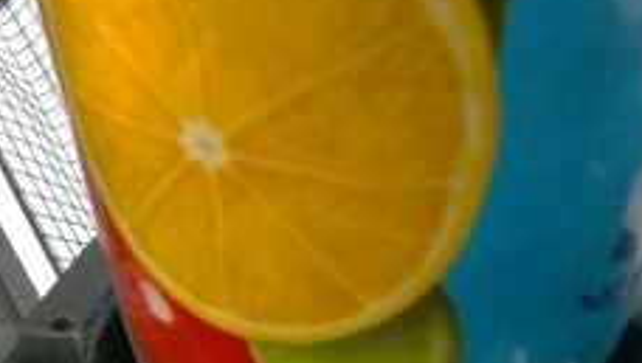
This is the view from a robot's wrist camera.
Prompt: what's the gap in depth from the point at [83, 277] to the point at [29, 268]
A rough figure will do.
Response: 11 inches

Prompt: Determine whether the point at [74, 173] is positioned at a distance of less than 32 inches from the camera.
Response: yes

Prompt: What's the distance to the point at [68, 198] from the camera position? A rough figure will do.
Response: 13 inches

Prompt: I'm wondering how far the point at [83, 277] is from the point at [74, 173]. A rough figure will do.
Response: 12 inches

